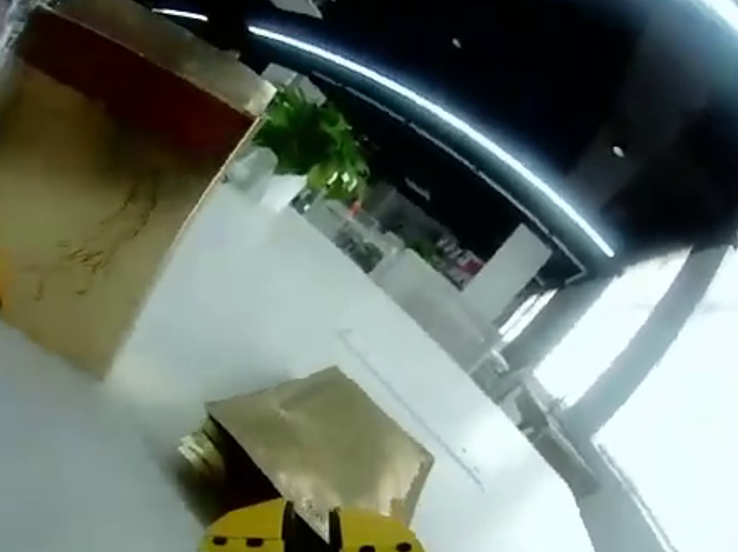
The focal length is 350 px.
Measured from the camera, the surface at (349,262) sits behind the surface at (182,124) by 98.9 cm.
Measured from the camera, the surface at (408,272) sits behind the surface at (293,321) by 79.9 cm.
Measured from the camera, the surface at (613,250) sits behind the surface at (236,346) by 328.7 cm.
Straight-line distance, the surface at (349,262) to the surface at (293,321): 69.8 cm.
